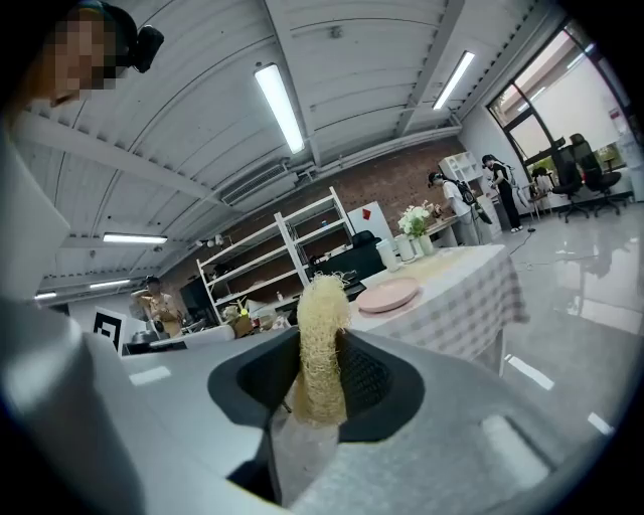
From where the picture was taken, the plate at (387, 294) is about 0.57 meters away.
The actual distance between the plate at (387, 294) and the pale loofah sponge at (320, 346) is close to 0.56 meters.
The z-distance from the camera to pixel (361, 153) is 2.45 meters.
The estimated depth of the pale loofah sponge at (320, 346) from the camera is 0.09 meters.
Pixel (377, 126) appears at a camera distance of 2.27 meters.
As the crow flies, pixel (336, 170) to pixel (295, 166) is 0.79 meters.
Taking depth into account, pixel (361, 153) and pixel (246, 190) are 2.18 meters apart.
